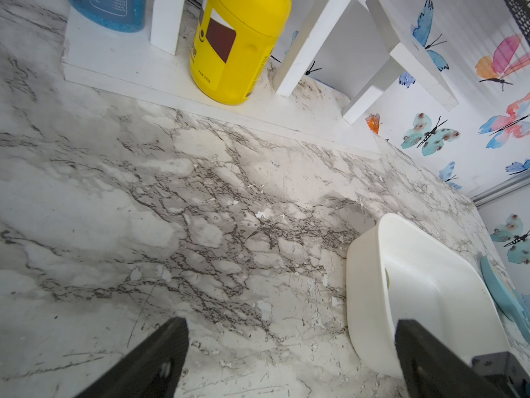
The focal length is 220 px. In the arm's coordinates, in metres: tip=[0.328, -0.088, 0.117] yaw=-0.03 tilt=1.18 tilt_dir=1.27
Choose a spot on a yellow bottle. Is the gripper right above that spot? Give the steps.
Yellow bottle: pixel (240, 27)
Spot straight below the gripper: (213, 349)
Gap right in the picture ~ -0.055 m, ignoring height (the point only appears right of the landing spot because of the viewpoint)
Gap up in the picture ~ 0.214 m
Picture right, in the arm's axes = (cos(yaw), sin(yaw)) = (cos(-0.03), sin(-0.03)) = (1.000, -0.030)
Picture up, in the arm's axes = (-sin(yaw), cos(yaw)) = (0.030, 1.000)
Move = gap right * picture right + gap up * picture up = -0.055 * (1.000, -0.030) + 0.214 * (0.030, 1.000) = (-0.049, 0.216) m
Goal = tip + move = (0.328, -0.088) + (-0.049, 0.216) = (0.279, 0.128) m
Distance to move = sqrt((-0.049)**2 + 0.216**2) = 0.221 m
Lined up (within 0.02 m)? 0.221 >= 0.02, so no
